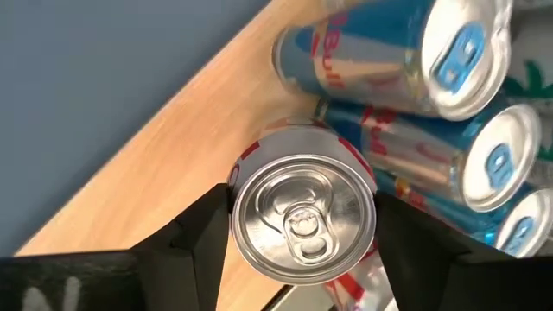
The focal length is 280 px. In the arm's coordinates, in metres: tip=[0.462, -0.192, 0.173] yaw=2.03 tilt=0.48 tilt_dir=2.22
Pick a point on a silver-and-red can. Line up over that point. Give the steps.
Silver-and-red can: at (302, 217)
Where the gripper would land: (304, 204)
Offset right in the picture ≈ -0.005 m
Offset up in the picture ≈ -0.002 m
Picture right, in the arm's axes = (cos(yaw), sin(yaw)) = (cos(2.03), sin(2.03)) = (-0.443, 0.896)
Picture up, in the arm's axes = (-sin(yaw), cos(yaw)) = (-0.896, -0.443)
Move = offset right × picture right + offset up × picture up = -0.005 × (-0.443, 0.896) + (-0.002) × (-0.896, -0.443) = (0.004, -0.004) m
Target = tip + move = (0.462, -0.192) + (0.004, -0.004) = (0.466, -0.196) m
Length of the move = √(0.004² + (-0.004)²) = 0.006 m
Lined up before the move (within 0.02 m)? 0.006 < 0.02, so yes
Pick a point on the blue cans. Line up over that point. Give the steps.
Blue cans: at (431, 95)
Where the gripper would land: (304, 204)
Offset right in the picture ≈ 0.043 m
Offset up in the picture ≈ 0.041 m
Picture right, in the arm's axes = (cos(yaw), sin(yaw)) = (cos(2.03), sin(2.03)) = (-0.443, 0.896)
Picture up, in the arm's axes = (-sin(yaw), cos(yaw)) = (-0.896, -0.443)
Move = offset right × picture right + offset up × picture up = 0.043 × (-0.443, 0.896) + 0.041 × (-0.896, -0.443) = (-0.056, 0.020) m
Target = tip + move = (0.462, -0.192) + (-0.056, 0.020) = (0.406, -0.172) m
Length of the move = √((-0.056)² + 0.020²) = 0.059 m
Lined up before the move (within 0.02 m)? 0.059 ≥ 0.02, so no
